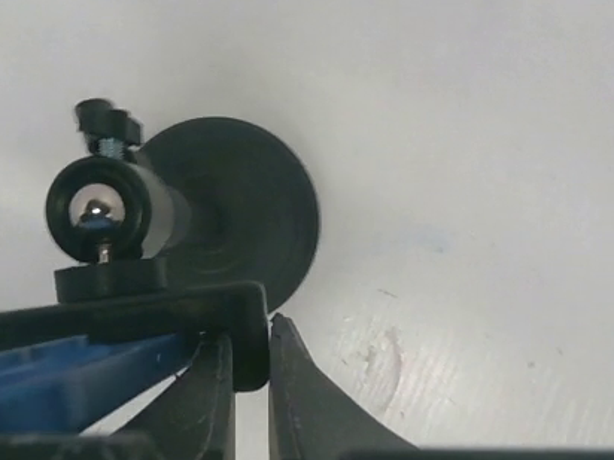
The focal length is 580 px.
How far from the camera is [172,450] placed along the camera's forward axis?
2.68 inches

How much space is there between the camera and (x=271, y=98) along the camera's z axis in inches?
12.93

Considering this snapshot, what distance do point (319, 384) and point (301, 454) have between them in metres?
0.03

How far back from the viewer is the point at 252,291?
0.13 meters

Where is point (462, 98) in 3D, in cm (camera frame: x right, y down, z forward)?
(8.5, -7.2, 33.2)

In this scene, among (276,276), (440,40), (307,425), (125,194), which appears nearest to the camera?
(307,425)

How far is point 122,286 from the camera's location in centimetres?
13.0

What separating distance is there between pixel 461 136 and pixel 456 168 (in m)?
0.02

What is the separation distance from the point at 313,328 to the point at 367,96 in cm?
13.2

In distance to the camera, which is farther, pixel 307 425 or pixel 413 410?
pixel 413 410

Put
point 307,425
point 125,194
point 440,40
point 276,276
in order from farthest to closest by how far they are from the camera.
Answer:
point 440,40 → point 276,276 → point 125,194 → point 307,425

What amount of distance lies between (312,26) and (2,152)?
7.48 inches

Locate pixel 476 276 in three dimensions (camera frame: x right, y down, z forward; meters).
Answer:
(0.091, 0.025, 0.321)

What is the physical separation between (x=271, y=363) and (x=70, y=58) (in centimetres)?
28.1

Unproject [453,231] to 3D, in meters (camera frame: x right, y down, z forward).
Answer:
(0.079, 0.001, 0.324)

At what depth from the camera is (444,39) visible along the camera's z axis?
0.34 metres

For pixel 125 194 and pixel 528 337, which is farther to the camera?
pixel 528 337

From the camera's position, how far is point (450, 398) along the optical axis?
0.31m

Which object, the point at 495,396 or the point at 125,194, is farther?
the point at 495,396

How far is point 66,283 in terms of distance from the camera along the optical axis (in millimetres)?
131

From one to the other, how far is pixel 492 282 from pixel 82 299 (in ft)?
0.80

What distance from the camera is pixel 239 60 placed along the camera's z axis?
33.0cm

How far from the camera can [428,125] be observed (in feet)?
1.08
